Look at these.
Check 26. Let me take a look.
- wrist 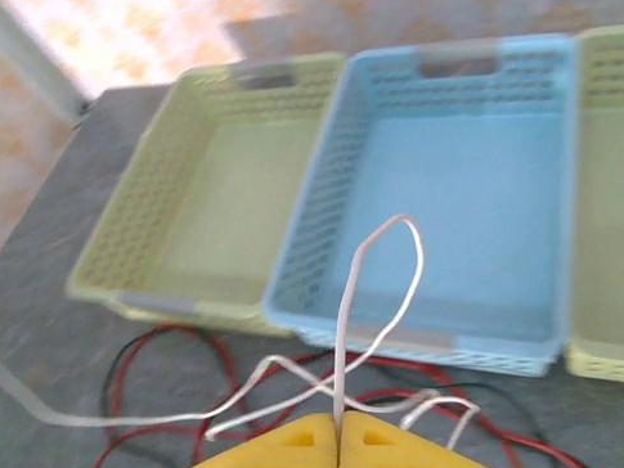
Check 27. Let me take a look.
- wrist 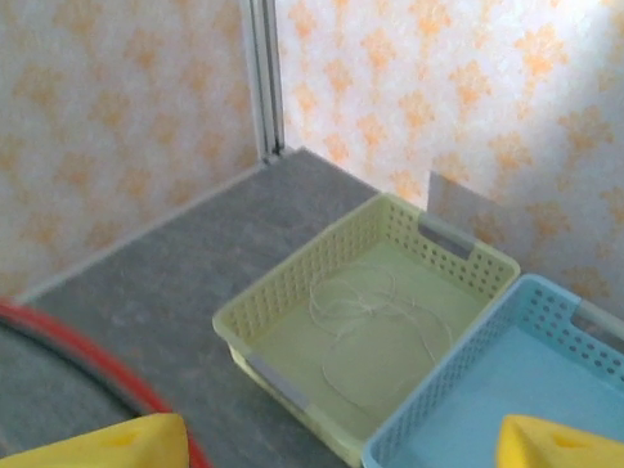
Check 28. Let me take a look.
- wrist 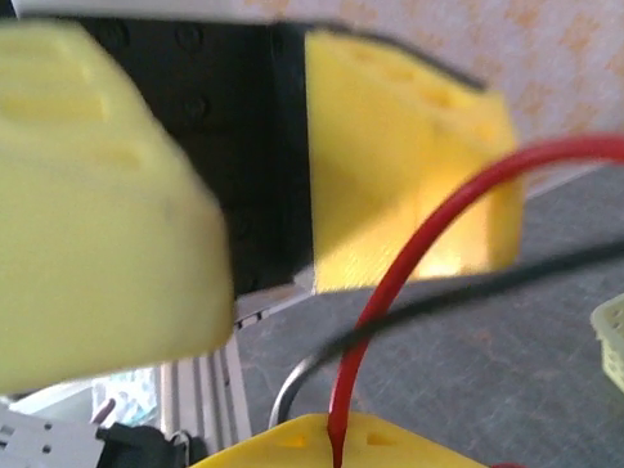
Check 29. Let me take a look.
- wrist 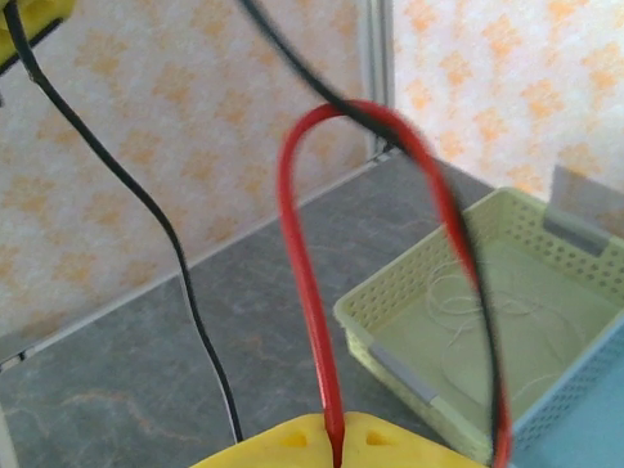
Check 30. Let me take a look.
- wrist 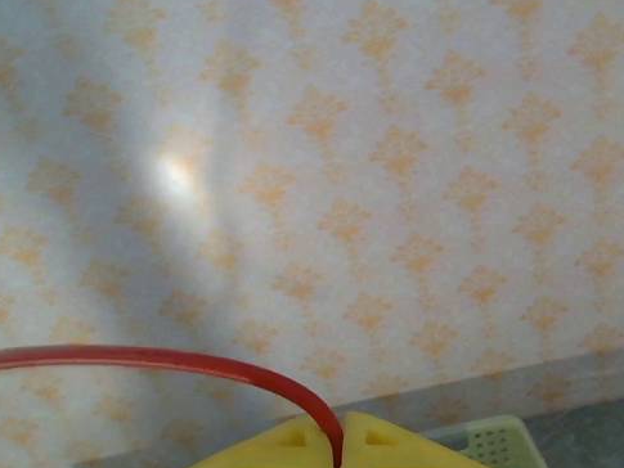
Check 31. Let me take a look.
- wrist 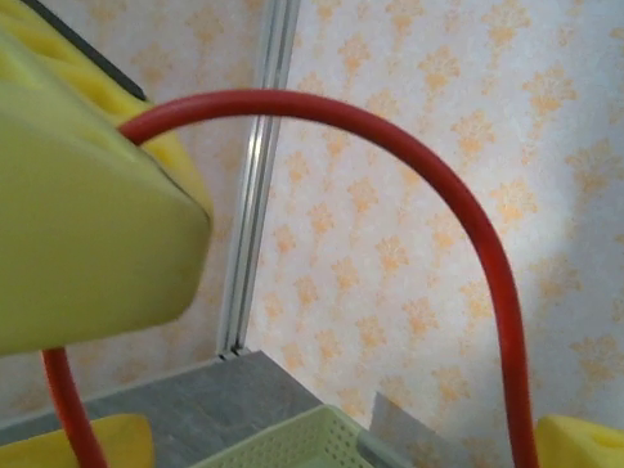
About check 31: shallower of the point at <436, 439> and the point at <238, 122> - The point at <436, 439>
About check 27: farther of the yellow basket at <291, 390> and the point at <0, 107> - The point at <0, 107>
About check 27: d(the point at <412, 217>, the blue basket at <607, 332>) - 260 millimetres
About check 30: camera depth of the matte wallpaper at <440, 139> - 521 millimetres
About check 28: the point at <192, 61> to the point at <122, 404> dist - 605 millimetres
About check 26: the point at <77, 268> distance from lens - 472 millimetres
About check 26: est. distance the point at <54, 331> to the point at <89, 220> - 149 millimetres
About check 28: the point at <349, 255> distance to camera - 109 millimetres
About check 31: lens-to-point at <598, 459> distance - 69 millimetres
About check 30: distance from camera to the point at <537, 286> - 591 millimetres
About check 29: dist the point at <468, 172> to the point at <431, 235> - 267 millimetres
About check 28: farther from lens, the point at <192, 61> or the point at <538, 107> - The point at <538, 107>
